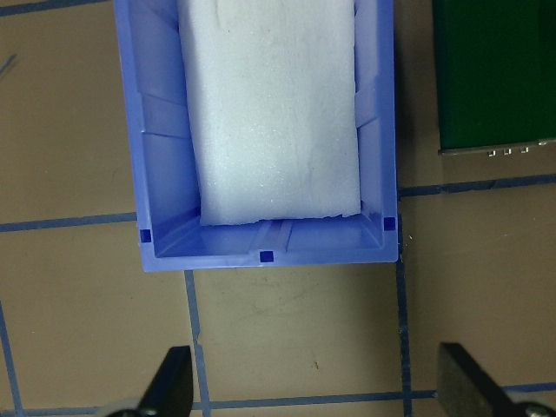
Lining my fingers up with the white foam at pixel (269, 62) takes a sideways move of 2.5 centimetres to the left.
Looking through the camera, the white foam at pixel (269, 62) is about 39.5 centimetres away.
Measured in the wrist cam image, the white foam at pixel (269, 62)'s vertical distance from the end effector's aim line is 17.4 centimetres up.
